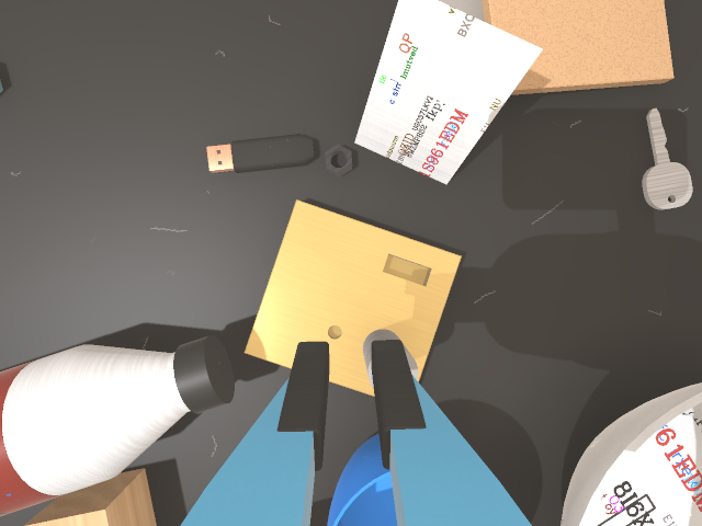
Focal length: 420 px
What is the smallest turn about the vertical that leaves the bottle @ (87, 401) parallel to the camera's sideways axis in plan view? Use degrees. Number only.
18

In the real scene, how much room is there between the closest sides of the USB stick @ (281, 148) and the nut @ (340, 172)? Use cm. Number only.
0.5

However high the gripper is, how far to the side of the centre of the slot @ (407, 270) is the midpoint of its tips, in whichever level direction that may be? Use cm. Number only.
3.6

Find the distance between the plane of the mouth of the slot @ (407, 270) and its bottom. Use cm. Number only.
0.8

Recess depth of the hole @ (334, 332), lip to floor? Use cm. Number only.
0.5

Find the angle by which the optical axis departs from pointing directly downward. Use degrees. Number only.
1

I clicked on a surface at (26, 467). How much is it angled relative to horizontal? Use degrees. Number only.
16

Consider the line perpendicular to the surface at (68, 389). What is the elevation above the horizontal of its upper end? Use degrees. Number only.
50

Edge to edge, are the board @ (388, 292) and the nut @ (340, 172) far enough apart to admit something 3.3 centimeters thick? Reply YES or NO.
NO

